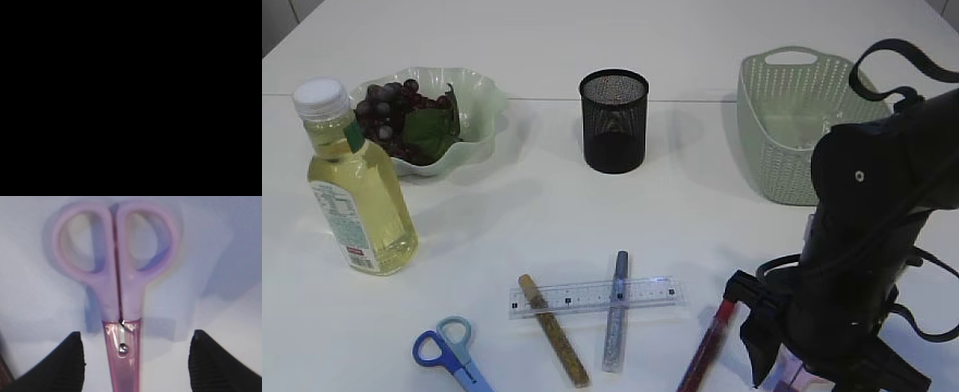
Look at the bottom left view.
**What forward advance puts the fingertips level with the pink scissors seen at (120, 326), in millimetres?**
The forward offset of the pink scissors seen at (120, 326) from the gripper's fingertips along the tool axis is 6 millimetres.

